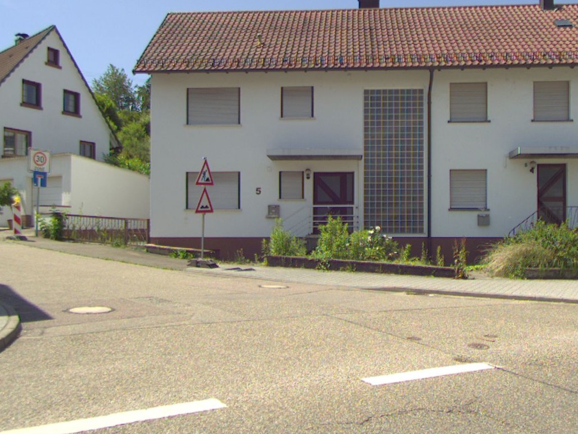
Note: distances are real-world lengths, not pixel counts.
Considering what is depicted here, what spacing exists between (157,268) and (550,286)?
9492 millimetres

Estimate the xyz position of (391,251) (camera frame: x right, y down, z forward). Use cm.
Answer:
(314, 100, 1795)

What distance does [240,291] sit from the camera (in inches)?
449

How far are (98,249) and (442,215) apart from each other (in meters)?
11.1

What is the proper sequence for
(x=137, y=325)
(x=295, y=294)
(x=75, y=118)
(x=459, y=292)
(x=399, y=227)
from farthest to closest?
(x=75, y=118) → (x=399, y=227) → (x=459, y=292) → (x=295, y=294) → (x=137, y=325)

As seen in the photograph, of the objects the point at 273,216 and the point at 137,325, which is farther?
the point at 273,216

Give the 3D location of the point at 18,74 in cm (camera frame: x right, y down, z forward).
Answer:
(-1347, -681, 3003)

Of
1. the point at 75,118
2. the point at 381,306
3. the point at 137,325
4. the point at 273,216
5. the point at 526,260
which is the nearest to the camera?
the point at 137,325

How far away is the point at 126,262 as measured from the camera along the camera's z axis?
16135mm

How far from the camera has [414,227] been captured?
63.8 ft

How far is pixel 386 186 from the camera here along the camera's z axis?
1956 cm

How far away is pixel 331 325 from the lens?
308 inches

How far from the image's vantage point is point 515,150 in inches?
747

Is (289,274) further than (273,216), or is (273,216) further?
(273,216)

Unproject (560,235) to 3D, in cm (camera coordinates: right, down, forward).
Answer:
(718, 47, 1535)

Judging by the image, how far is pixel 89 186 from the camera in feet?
84.9

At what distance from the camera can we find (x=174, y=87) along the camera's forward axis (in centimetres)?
2013

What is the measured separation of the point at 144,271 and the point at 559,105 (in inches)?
553

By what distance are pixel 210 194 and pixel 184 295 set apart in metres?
9.71

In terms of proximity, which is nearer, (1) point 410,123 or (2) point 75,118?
(1) point 410,123

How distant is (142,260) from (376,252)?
22.5ft

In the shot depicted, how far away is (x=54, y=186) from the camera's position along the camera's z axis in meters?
25.7

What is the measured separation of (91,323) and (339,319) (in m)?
3.30
